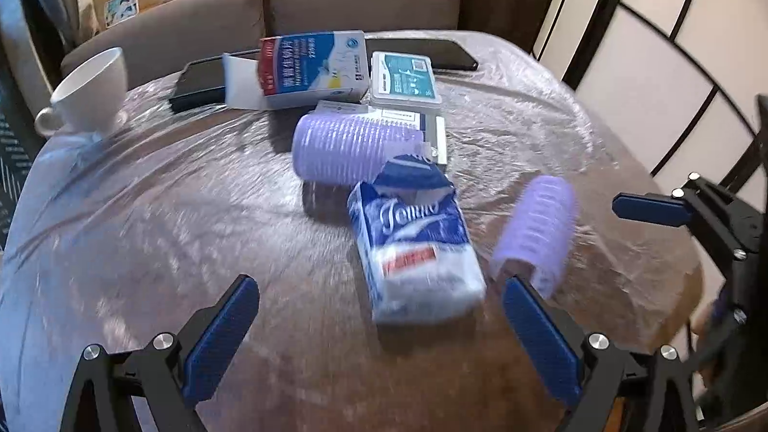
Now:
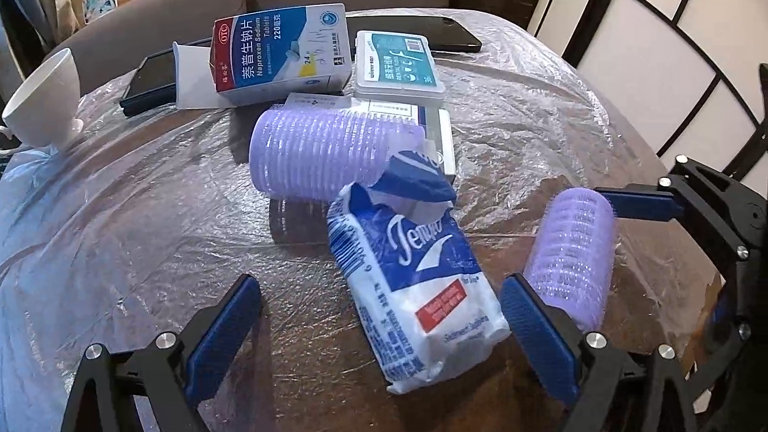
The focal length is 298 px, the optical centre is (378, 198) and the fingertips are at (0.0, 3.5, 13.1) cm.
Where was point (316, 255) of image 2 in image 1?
[338, 221]
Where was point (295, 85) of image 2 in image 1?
[324, 95]
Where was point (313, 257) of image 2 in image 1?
[335, 223]
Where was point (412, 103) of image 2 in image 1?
[416, 111]
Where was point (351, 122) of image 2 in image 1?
[369, 127]
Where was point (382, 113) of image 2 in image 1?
[392, 119]
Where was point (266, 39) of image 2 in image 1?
[303, 57]
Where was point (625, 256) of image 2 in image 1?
[594, 236]
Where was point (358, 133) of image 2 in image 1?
[374, 135]
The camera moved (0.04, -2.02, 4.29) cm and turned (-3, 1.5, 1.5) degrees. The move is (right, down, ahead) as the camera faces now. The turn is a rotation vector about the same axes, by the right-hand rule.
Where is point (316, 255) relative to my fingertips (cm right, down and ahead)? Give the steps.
Same point in image 1: (338, 221)
Lens distortion: small
Corrected for the turn = (338, 221) rotated by (3, -1.5, -1.5) degrees = (331, 207)
Disparity in y = 207 - 255 = -48 px
Pixels from centre = 207 - 198 = 9 px
Depth = (focal length * move down - pixels from centre * move ahead) / disparity = (298 * (-2.02) - 9 * 4.29) / (-48) = (-601.96 - 38.61) / (-48) = -640.57 / (-48) = 13.3 cm
Right of the camera = (x - centre x) * depth / focal length = (316 - 378) * 13.3 / 298 = -2.8 cm
Down from the camera = (y - centre y) * depth / focal length = (255 - 198) * 13.3 / 298 = 2.5 cm
From the fingertips = (right, down, depth) - fingertips = (-2.8, 2.5, 13.3) - (0.0, 3.5, 13.1) = (-2.8, -1.0, 0.2) cm
Between the fingers? maybe
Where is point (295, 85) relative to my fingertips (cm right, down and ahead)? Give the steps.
Same point in image 1: (324, 95)
Lens distortion: too large to triangulate
Estimated depth: about 15.0 cm
Right of the camera: about -4.6 cm
Down from the camera: about -6.1 cm
From the fingertips = (right, down, depth) - fingertips = (-4.6, -6.1, 15.0) - (0.0, 3.5, 13.1) = (-4.6, -9.6, 1.9) cm
Between the fingers? no
